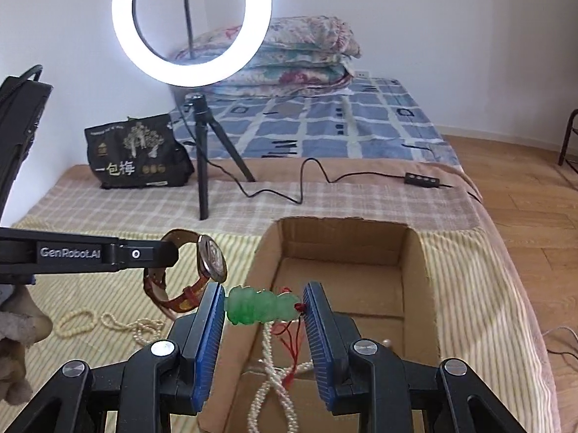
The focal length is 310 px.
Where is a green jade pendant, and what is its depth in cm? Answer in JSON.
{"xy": [260, 305], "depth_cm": 11.9}
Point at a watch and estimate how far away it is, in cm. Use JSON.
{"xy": [211, 267], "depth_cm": 17.9}
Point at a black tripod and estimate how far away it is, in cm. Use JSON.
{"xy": [201, 161], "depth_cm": 48.9}
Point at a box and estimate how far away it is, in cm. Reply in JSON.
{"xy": [418, 279], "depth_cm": 27.5}
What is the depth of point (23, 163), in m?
0.570
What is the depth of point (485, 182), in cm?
106.0
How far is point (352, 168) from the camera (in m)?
0.575
